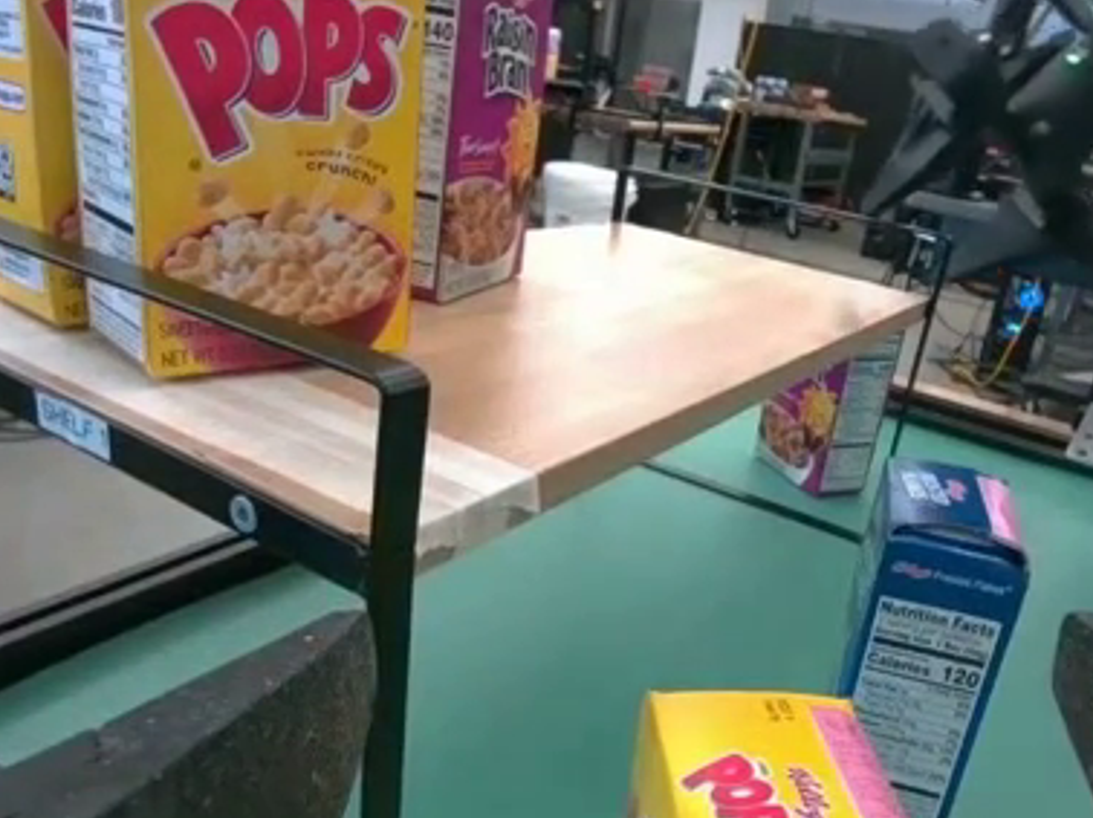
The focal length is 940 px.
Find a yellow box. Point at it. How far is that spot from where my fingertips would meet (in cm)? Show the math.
Where the fingertips would meet: pixel (722, 655), depth ≈ 11.0 cm
Yellow box: pixel (244, 56), depth ≈ 20.7 cm
Forward = object depth - fingertip depth = 20.7 - 11.0 = 9.7 cm
Right of the fingertips ≈ -9.7 cm
Down from the fingertips ≈ -11.6 cm
Total distance = sqrt(forward^2 + right^2 + down^2) = sqrt(9.7^2 + (-9.7)^2 + (-11.6)^2) = 18.0 cm
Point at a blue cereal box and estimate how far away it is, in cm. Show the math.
Pixel: (938, 585)
Edges: (852, 630), (996, 673)
Size in the image = sqrt((996 - 852)^2 + (673 - 630)^2) = 150 px
Physical size ≈ 4.4 cm
Depth = focal length * physical size / size in the image = 940 * 4.4 / 150 = 27.6 cm
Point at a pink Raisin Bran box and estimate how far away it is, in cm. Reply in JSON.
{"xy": [484, 7], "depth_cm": 30.3}
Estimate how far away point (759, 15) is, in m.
4.225
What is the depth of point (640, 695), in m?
0.392
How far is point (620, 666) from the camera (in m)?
0.410
